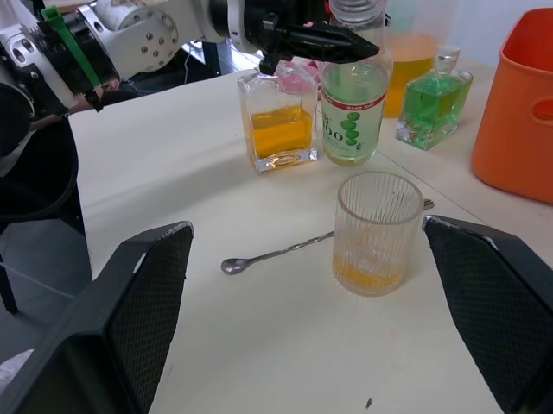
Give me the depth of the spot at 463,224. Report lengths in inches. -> The camera is 3.4 inches from the spot at 463,224.
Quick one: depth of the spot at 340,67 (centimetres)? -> Around 31.2 centimetres.
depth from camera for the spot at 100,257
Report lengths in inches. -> The camera is 14.1 inches from the spot at 100,257.
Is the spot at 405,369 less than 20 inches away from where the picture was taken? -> Yep.
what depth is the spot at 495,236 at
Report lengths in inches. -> 3.0 inches, roughly.
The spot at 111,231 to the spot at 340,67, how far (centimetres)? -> It comes to 30.3 centimetres.
